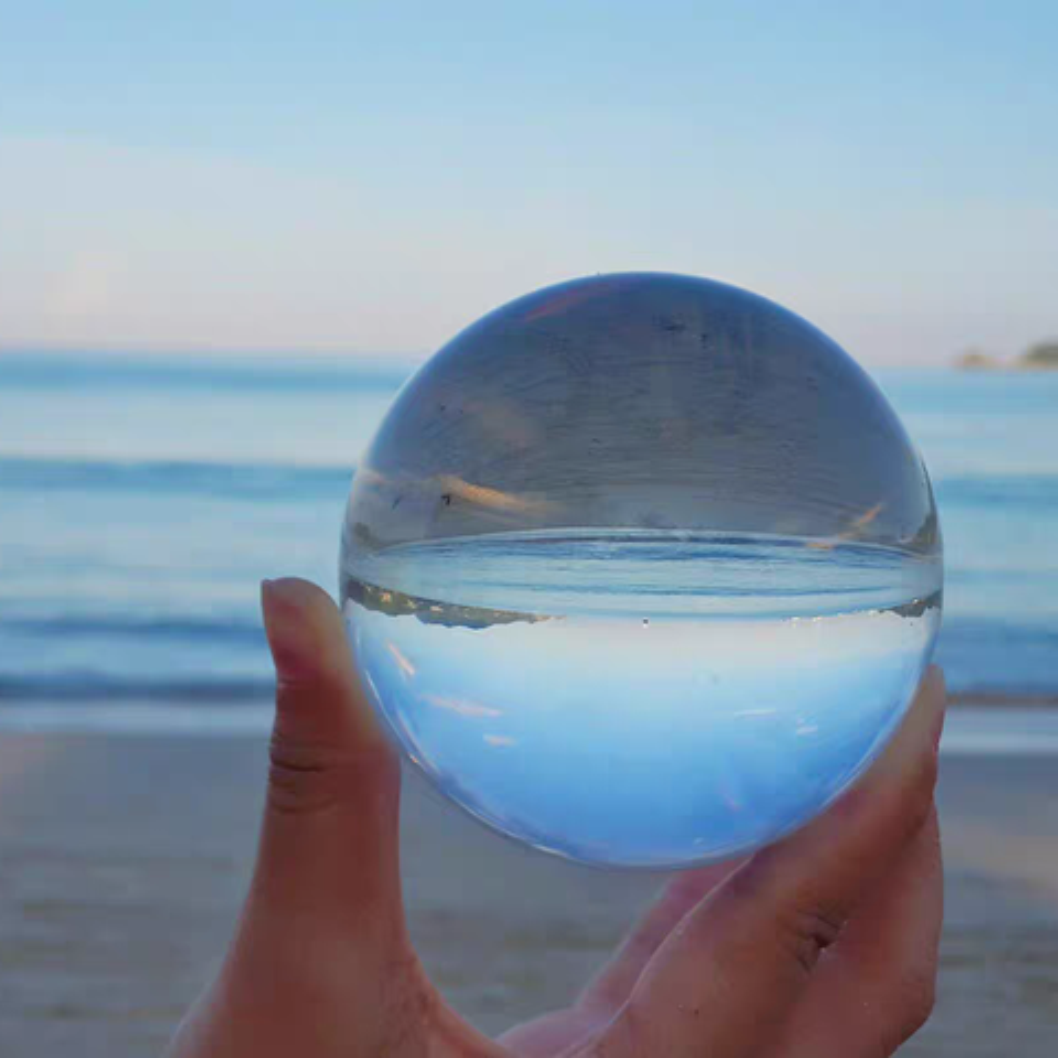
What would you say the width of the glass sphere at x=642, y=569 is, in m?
0.089m
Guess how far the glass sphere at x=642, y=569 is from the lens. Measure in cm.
29.8cm
